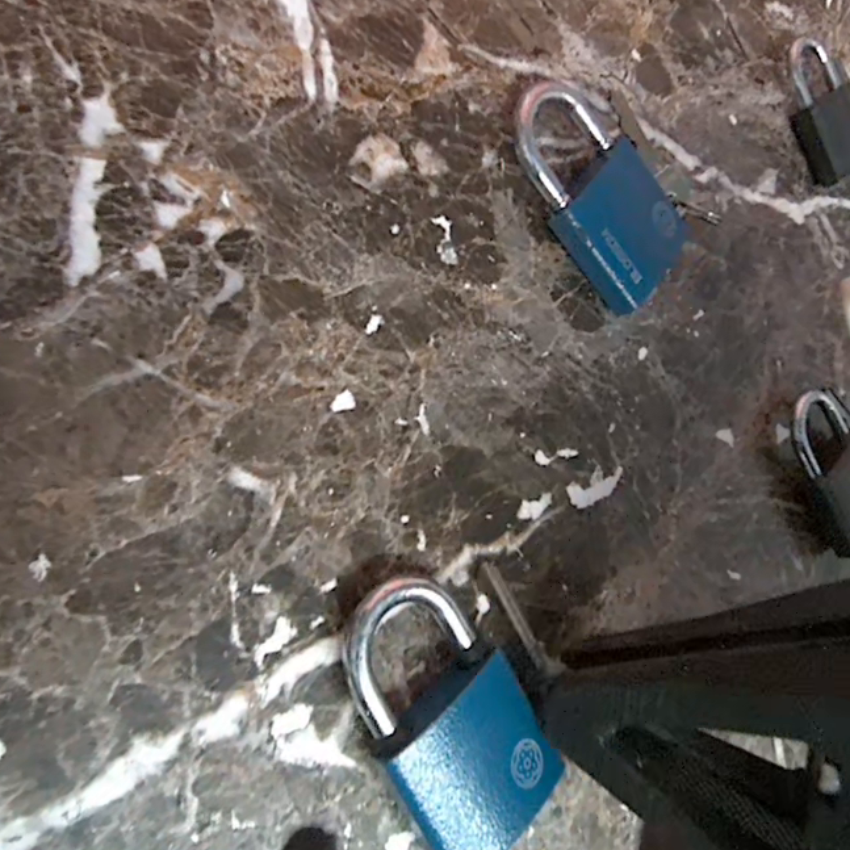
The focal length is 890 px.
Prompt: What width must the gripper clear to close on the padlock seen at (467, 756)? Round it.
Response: About 4 cm

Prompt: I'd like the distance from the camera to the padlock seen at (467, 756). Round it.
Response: About 20 cm

